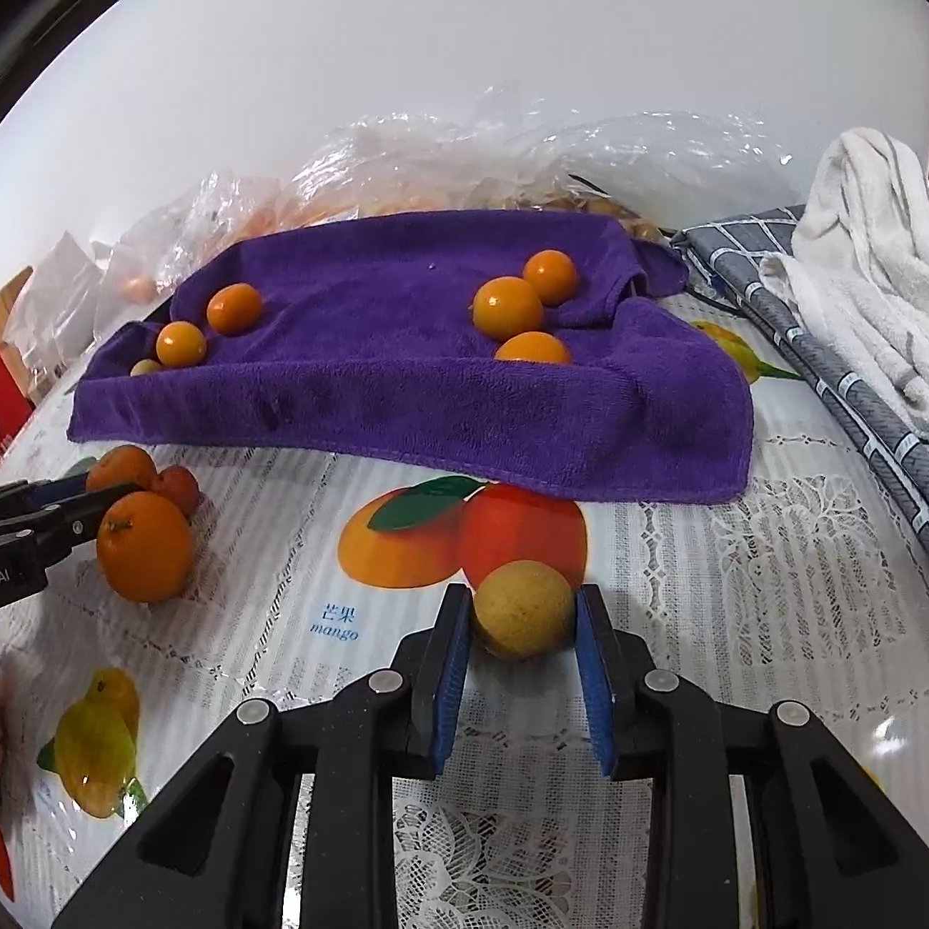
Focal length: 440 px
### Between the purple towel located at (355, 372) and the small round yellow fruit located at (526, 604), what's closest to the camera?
I'd say the small round yellow fruit.

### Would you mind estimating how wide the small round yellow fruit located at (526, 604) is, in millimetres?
About 25 millimetres, judging by the image.

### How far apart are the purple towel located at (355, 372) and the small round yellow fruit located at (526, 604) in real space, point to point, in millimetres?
I get 102 millimetres.

